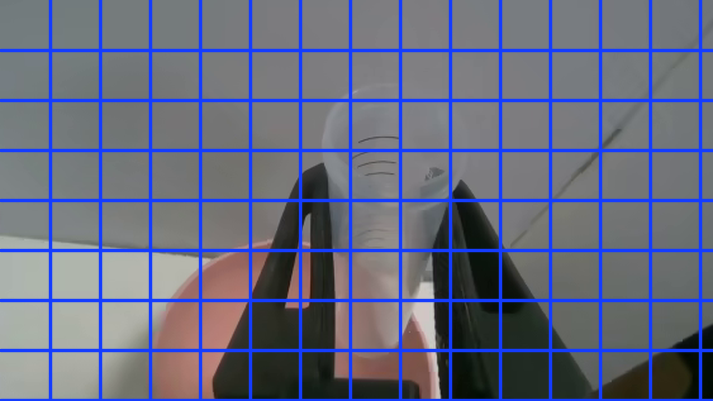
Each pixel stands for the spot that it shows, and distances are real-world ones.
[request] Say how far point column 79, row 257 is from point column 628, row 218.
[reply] Approx. 44.3 cm
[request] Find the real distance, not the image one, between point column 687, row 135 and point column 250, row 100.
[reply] Approx. 30.6 cm
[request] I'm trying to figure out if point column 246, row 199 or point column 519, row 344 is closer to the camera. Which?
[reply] Point column 519, row 344
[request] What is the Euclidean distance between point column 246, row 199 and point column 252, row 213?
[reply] Approx. 1.5 cm
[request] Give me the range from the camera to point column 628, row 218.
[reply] Approx. 36.3 cm
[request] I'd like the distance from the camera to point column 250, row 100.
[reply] Approx. 22.9 cm
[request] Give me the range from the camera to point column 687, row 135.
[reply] Approx. 30.0 cm
